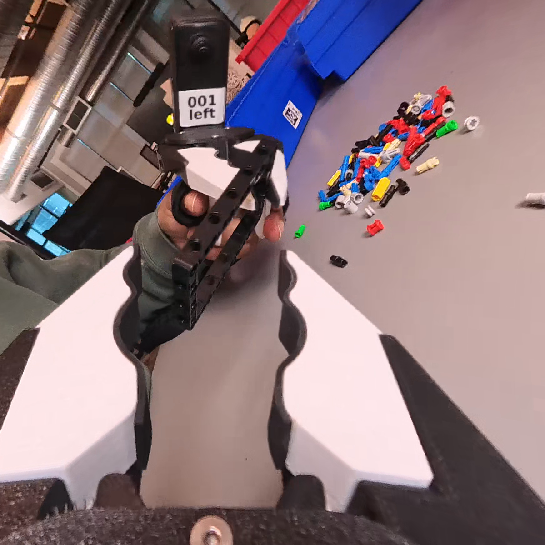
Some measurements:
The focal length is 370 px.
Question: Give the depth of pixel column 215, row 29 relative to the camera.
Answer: It's 26.8 centimeters away.

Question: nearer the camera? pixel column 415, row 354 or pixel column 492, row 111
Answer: Pixel column 415, row 354, by the look of it.

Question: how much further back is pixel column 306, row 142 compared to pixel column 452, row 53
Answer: Approximately 17.5 centimeters.

